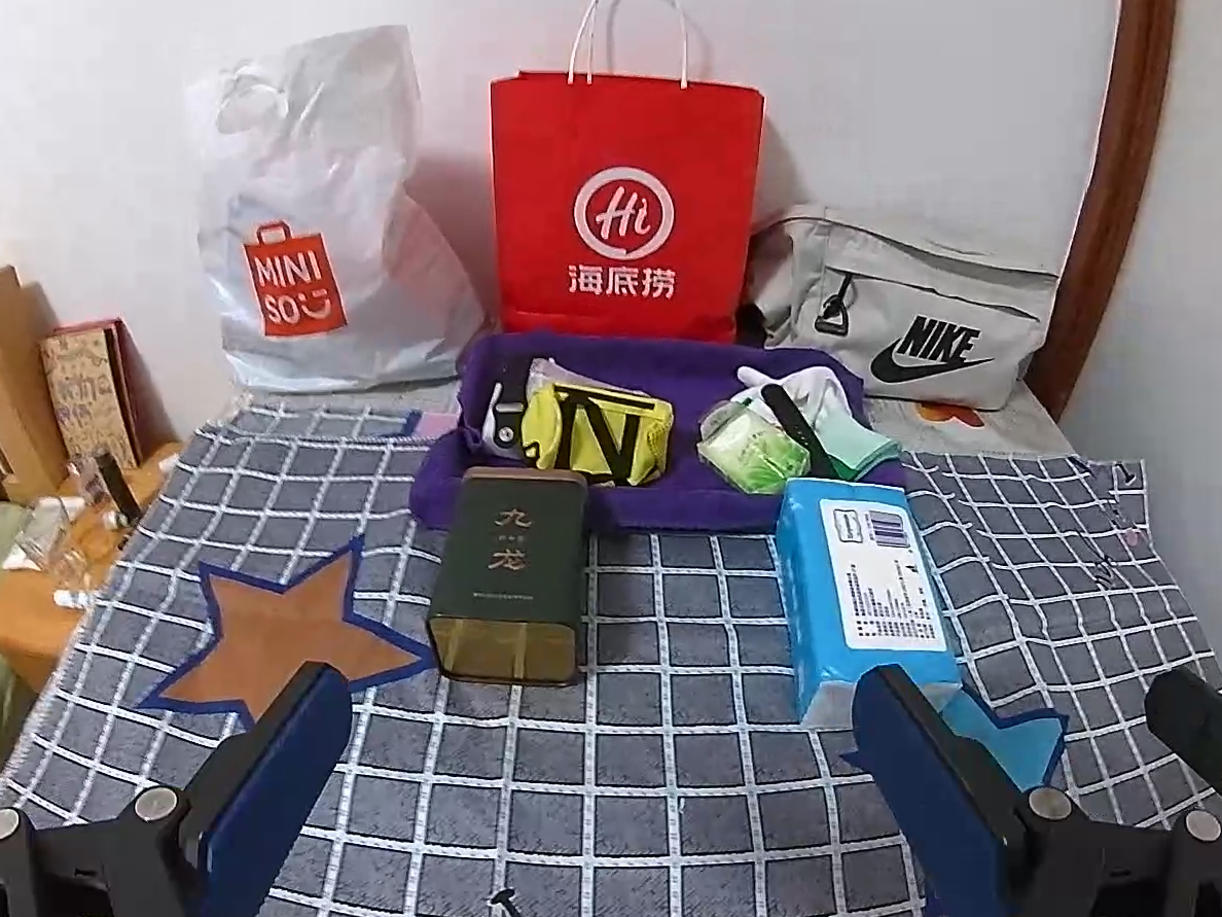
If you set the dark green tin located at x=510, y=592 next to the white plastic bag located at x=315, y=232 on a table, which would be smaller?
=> the dark green tin
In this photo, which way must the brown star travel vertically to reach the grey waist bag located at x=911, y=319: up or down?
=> up
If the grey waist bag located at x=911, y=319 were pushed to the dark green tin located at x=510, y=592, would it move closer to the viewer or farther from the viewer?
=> closer
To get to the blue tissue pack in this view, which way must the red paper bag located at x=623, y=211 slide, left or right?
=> right
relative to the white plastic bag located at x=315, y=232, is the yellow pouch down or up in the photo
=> down
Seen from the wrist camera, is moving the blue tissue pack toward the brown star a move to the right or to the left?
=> left
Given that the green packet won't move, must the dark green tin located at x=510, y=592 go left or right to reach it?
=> right
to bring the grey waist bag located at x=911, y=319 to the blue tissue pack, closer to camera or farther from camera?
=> closer
